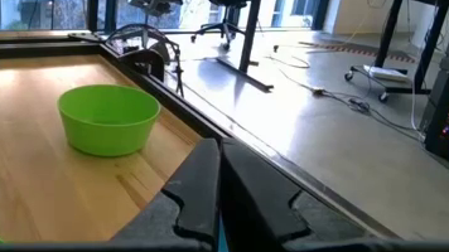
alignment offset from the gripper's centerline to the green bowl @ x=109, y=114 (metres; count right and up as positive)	(-0.106, -0.163)
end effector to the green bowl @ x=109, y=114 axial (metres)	0.383
